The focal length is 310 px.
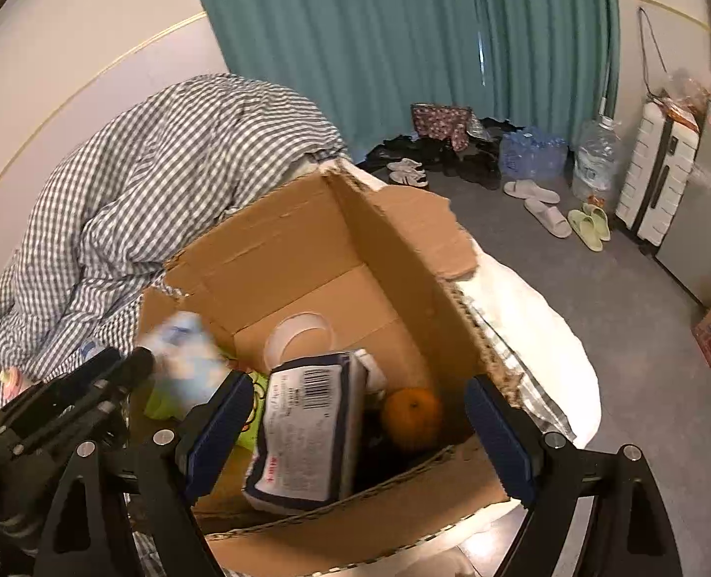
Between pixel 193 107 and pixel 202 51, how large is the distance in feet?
2.711

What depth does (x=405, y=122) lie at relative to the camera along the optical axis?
1.713 meters

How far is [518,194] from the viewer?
131.3cm

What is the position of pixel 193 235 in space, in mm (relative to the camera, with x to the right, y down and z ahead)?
(-307, -101, 516)

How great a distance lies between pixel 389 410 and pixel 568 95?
2017 millimetres

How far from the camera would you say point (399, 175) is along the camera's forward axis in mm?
1500

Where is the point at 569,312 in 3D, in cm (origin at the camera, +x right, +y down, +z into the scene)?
(77.3, 8.3, 90.9)

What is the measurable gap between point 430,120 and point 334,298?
1700mm

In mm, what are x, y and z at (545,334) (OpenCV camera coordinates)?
(198, 48, 273)

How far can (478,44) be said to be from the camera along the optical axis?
1.380 meters

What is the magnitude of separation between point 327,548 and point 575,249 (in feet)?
4.497

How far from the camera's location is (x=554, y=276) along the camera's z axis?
1011mm

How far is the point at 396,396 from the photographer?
0.782ft

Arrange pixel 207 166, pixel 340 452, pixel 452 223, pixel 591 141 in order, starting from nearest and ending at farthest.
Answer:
pixel 340 452, pixel 452 223, pixel 207 166, pixel 591 141

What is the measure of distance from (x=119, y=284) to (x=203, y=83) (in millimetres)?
477

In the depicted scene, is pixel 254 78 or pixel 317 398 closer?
pixel 317 398

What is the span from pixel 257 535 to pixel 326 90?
169.4cm

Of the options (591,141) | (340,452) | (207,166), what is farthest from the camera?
(591,141)

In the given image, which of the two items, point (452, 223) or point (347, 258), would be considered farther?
point (347, 258)

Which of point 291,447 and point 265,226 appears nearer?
point 291,447

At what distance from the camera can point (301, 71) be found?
1207mm

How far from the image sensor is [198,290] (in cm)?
33.6

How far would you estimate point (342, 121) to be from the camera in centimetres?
152.2
